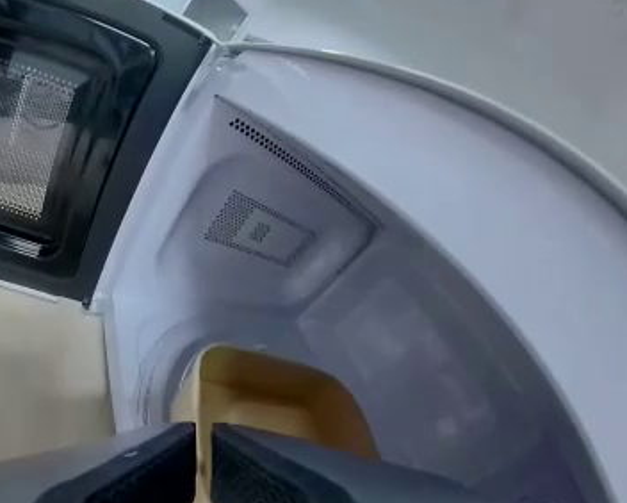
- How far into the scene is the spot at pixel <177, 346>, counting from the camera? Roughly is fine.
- It's about 8in away.
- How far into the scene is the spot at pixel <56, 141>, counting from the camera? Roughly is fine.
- It's about 5in away.
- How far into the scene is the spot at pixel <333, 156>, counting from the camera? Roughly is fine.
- It's about 3in away.
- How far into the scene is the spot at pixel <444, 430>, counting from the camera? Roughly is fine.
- It's about 9in away.
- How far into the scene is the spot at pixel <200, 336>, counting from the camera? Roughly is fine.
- It's about 9in away.
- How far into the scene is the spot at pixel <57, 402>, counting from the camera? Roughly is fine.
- It's about 5in away.
